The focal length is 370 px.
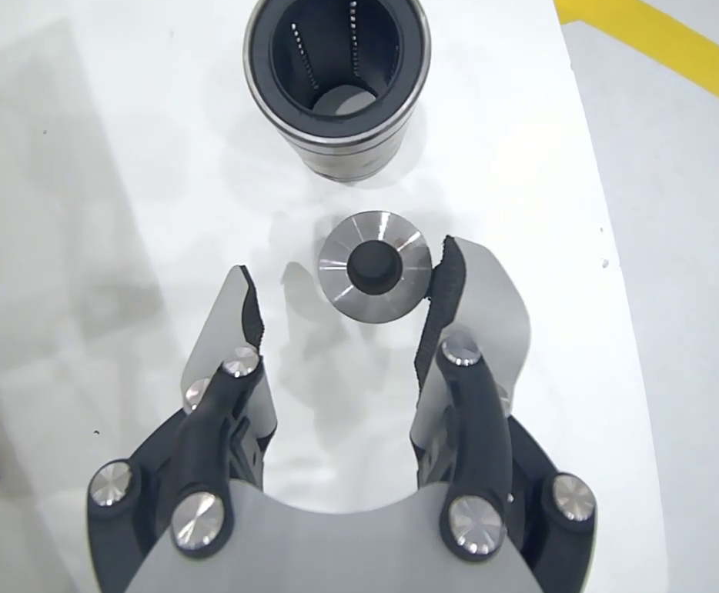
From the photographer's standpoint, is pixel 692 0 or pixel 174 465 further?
pixel 692 0

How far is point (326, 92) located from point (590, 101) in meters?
0.78

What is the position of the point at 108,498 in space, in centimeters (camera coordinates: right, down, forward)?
(-4.8, 3.9, 6.9)

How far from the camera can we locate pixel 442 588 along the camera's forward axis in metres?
0.05

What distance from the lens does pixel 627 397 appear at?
175 millimetres

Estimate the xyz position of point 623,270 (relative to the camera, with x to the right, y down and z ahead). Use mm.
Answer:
(534, -52, 736)

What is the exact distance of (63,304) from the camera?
179 millimetres

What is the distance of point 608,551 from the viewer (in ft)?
0.63

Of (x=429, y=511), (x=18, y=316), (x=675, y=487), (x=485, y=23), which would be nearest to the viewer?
(x=429, y=511)

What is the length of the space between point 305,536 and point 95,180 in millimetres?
188

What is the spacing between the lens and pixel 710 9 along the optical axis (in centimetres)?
64.6

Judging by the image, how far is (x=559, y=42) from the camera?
0.15 m

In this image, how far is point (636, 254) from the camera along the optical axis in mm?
729

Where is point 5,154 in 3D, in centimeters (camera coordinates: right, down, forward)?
(-18.1, -7.2, 16.7)

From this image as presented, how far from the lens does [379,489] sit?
18.9cm

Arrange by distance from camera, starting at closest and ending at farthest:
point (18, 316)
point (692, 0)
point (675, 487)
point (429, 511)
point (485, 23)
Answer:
1. point (429, 511)
2. point (485, 23)
3. point (18, 316)
4. point (692, 0)
5. point (675, 487)

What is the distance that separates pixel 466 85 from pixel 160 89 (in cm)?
14.1

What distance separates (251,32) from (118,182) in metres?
0.12

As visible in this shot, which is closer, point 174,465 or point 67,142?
point 174,465

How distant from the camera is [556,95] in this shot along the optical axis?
152mm

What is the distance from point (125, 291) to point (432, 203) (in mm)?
154

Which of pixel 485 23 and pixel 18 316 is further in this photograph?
pixel 18 316

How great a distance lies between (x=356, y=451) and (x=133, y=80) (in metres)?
0.21
